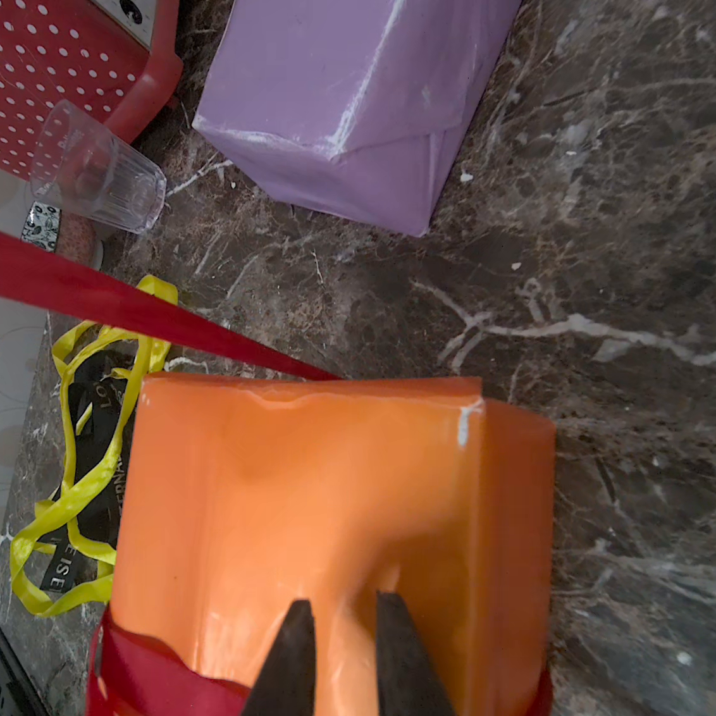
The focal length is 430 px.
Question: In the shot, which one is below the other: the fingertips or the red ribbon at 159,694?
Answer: the red ribbon at 159,694

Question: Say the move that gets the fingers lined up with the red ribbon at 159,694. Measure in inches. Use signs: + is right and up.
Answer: -2.5, -2.7

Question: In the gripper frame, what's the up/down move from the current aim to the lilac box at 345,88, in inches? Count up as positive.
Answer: 4.3

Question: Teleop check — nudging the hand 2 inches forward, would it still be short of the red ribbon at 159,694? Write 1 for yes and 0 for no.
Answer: 0

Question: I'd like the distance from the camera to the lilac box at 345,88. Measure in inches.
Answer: 7.0

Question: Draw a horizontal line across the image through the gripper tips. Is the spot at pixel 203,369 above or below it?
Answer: above

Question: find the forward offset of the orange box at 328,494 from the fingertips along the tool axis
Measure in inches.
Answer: 1.4

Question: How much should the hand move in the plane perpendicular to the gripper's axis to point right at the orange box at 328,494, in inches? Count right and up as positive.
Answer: -0.2, 0.1

